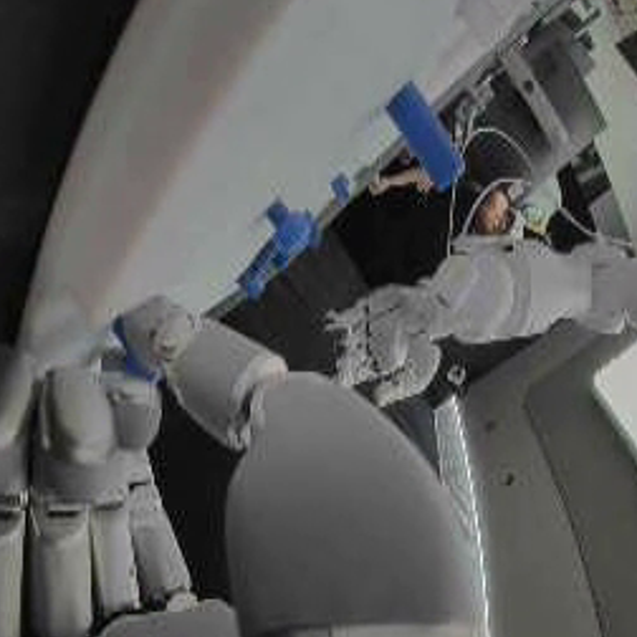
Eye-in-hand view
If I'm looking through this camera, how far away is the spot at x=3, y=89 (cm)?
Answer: 3.2 cm
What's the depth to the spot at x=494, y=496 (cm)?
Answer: 267.2 cm
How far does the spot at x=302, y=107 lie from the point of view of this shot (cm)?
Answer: 7.5 cm
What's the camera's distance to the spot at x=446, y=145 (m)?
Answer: 0.148 m
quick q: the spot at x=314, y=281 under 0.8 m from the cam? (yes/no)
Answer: No
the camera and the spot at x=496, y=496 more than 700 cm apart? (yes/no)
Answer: No
